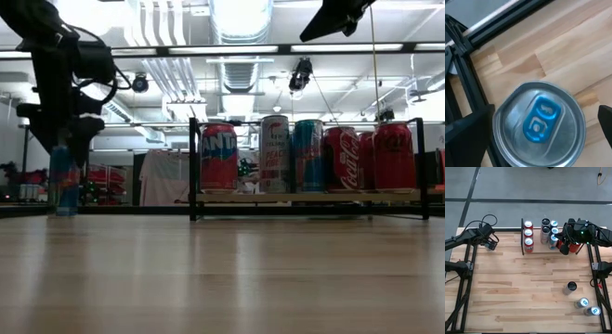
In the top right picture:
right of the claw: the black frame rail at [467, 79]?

nope

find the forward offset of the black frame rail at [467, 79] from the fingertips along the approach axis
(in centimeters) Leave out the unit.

13

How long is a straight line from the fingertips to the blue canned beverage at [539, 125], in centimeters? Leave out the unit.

3

